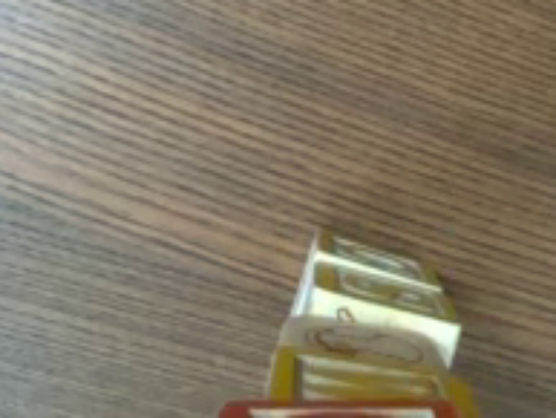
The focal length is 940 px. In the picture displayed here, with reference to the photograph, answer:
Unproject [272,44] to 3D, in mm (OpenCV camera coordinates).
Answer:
(-1, -39, 229)

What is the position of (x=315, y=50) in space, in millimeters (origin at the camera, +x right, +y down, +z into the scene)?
(10, -38, 229)

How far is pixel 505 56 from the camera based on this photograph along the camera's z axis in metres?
0.23

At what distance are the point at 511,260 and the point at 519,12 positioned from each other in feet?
0.20

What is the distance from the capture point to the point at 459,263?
0.23 metres

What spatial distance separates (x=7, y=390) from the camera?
9.57 inches

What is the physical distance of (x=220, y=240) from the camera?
0.773 ft

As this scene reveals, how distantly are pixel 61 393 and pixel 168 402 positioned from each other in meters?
0.03

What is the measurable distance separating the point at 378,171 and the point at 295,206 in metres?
0.02

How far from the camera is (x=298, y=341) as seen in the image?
0.516ft

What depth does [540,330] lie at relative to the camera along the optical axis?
0.772 feet

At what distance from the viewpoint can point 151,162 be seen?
23.4cm

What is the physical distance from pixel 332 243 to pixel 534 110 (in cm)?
6.0

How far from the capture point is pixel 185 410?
0.24 metres

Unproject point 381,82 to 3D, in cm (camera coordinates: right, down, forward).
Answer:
(2.6, -3.0, 22.9)

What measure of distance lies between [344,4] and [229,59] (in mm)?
30

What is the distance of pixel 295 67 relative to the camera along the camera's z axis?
0.753ft
